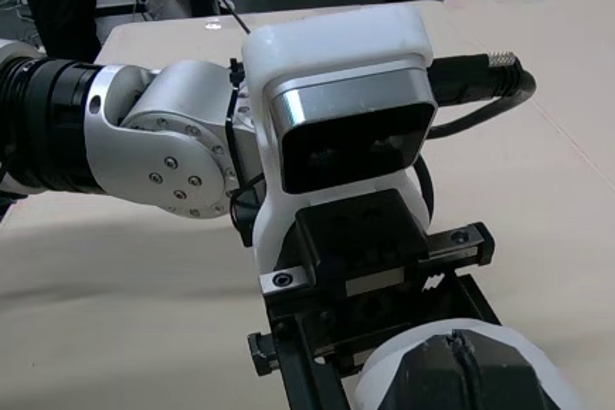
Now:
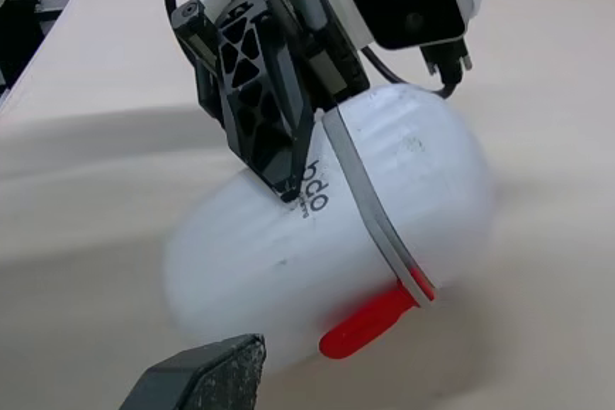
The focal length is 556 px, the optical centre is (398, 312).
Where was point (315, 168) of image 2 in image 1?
moved
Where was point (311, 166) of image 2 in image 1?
moved
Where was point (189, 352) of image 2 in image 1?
on the gripper
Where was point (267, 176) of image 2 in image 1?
moved
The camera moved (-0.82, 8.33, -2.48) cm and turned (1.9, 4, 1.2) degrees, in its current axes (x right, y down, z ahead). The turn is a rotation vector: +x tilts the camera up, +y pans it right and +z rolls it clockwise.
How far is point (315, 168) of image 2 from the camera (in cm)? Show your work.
In image 1: it moved, so can't triangulate
Estimated depth ≈ 17.0 cm
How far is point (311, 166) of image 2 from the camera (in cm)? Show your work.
In image 1: it moved, so can't triangulate
Estimated depth ≈ 17.1 cm
